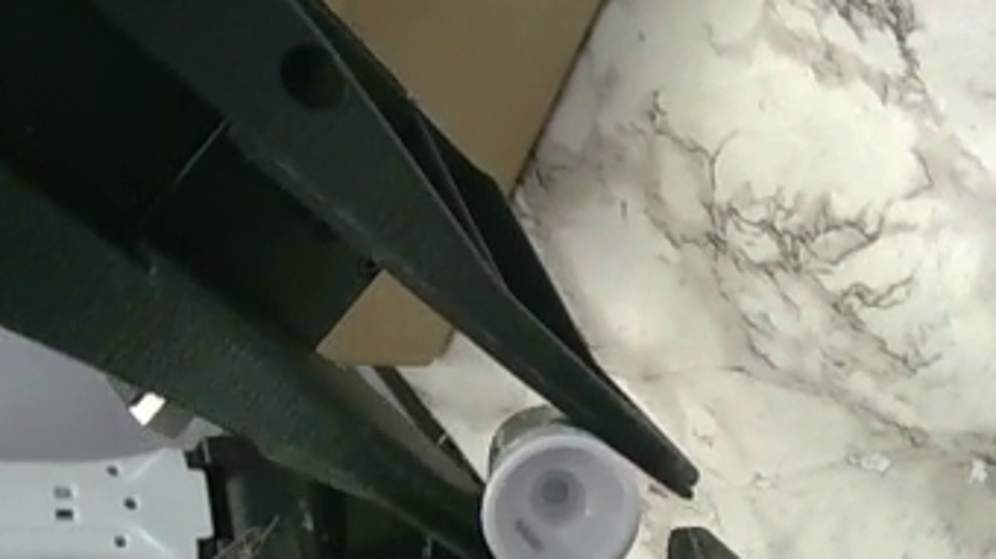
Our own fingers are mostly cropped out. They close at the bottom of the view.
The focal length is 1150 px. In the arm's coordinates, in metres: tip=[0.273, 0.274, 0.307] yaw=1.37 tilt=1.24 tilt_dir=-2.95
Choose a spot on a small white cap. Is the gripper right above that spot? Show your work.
Small white cap: pixel (558, 493)
Spot straight below the gripper: (489, 548)
Offset right in the picture ≈ 0.007 m
Offset up in the picture ≈ 0.006 m
Picture right, in the arm's axes = (cos(yaw), sin(yaw)) = (cos(1.37), sin(1.37)) = (0.199, 0.980)
Picture up, in the arm's axes = (-sin(yaw), cos(yaw)) = (-0.980, 0.199)
Move = offset right × picture right + offset up × picture up = 0.007 × (0.199, 0.980) + 0.006 × (-0.980, 0.199) = (-0.004, 0.008) m
New position = tip + move = (0.273, 0.274) + (-0.004, 0.008) = (0.269, 0.282) m
Distance to move = √((-0.004)² + 0.008²) = 0.009 m
Lined up (within 0.02 m)? 0.009 < 0.02, so yes
